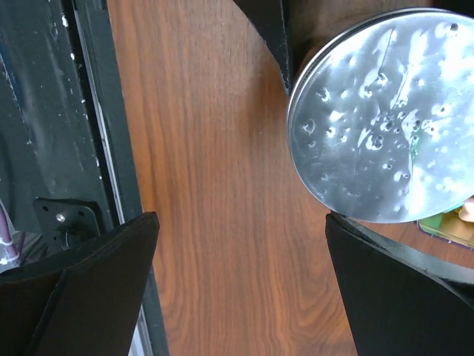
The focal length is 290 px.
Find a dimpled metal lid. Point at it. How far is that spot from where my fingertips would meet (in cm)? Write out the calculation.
Where the fingertips would meet: pixel (240, 217), depth ≈ 14.9 cm
Dimpled metal lid: pixel (381, 110), depth ≈ 10.9 cm
Ahead = object depth - fingertip depth = 10.9 - 14.9 = -4.0 cm
Right of the fingertips ≈ 5.4 cm
Down from the fingertips ≈ -4.5 cm
Distance = √(ahead² + right² + down²) = √((-4.0)² + 5.4² + (-4.5)²) = 8.1 cm
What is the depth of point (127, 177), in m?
0.282
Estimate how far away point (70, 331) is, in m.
0.077
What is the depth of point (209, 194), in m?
0.267
